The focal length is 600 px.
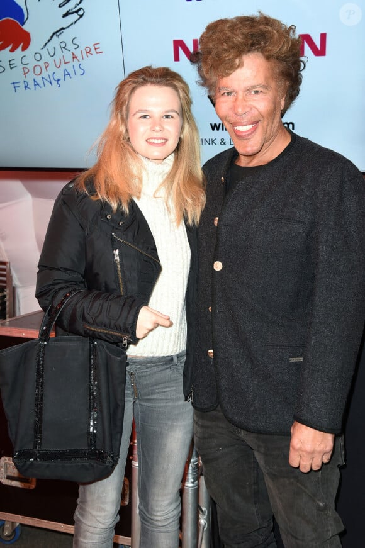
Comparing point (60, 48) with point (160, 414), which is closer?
point (160, 414)

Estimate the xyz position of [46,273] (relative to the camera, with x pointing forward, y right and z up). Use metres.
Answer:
(1.62, -0.36, 0.00)

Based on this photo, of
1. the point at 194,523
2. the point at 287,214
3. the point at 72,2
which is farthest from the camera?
the point at 72,2

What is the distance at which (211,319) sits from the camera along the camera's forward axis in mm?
1646

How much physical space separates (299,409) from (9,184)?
1967mm

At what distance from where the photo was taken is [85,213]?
1617 millimetres

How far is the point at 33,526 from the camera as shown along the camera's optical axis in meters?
2.66

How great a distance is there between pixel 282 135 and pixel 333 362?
0.61 metres

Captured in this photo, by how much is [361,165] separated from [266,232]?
81 cm

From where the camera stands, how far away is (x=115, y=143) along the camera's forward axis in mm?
1744

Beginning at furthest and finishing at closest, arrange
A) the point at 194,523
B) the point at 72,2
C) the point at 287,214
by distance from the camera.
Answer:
the point at 72,2, the point at 194,523, the point at 287,214

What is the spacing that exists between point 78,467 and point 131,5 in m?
1.68

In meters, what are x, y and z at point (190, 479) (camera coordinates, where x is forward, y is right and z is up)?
(1.98, 0.03, -0.67)

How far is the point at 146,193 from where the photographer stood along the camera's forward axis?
5.70 ft

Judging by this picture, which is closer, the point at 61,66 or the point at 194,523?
the point at 194,523

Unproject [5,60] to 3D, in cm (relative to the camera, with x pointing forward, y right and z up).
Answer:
(257, -75, 91)

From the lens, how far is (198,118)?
2336 millimetres

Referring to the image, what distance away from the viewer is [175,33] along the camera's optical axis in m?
2.27

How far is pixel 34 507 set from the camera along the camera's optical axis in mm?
2480

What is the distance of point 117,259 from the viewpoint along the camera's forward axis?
1615 mm

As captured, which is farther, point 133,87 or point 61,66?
point 61,66

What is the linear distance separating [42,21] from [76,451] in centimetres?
176

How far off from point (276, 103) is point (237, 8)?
78 cm
